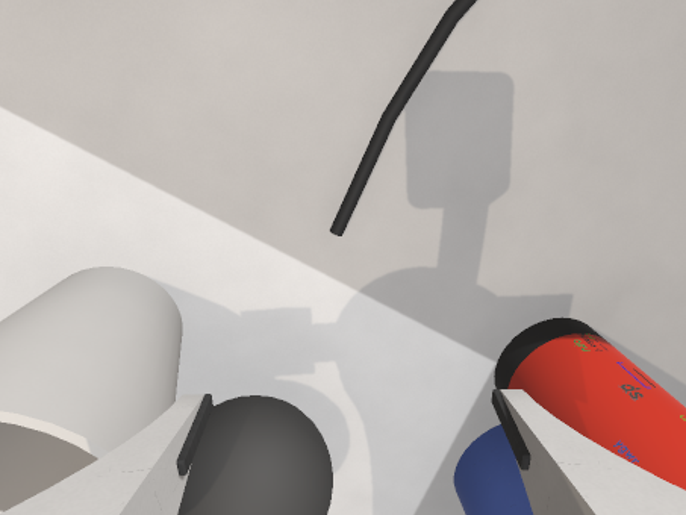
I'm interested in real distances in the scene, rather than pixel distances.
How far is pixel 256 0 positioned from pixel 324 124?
48mm

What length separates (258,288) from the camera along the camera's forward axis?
0.665ft

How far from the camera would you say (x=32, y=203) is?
6.93 inches

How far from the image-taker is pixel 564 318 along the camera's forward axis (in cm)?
23.1

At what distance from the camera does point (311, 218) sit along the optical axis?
0.193m

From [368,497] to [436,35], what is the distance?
0.240 m

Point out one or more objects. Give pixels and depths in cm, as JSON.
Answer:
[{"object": "ball", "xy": [253, 474], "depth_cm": 16.9}, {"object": "cup", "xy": [61, 385], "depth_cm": 11.3}, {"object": "bottle", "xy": [617, 406], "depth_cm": 17.6}]

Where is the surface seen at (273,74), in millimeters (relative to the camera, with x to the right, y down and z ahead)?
(-26, -68, 170)

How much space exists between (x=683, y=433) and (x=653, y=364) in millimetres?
107

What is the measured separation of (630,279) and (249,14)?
212mm

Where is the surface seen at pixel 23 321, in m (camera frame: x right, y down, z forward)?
(-0.095, 0.019, 0.137)

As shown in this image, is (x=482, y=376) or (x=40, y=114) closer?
(x=40, y=114)

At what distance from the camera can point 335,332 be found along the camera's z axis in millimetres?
217

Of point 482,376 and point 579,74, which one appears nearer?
point 579,74

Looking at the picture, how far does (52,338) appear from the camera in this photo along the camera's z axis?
128 millimetres

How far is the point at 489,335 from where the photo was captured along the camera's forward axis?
230mm

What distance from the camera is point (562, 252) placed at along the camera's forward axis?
21.7 cm

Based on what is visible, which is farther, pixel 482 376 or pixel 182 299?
pixel 482 376
